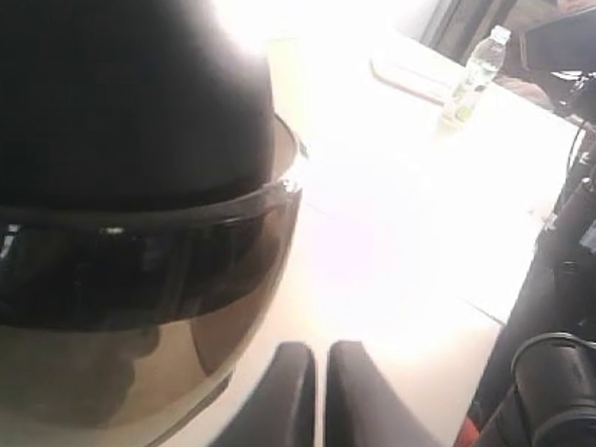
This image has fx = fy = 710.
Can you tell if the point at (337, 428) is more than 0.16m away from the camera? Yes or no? No.
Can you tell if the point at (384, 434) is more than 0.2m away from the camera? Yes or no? No.
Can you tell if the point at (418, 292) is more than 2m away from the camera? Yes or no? No.
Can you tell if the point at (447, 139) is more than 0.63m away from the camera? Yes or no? Yes.
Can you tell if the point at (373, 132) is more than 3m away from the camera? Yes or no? No.
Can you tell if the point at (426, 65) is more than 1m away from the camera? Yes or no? Yes.
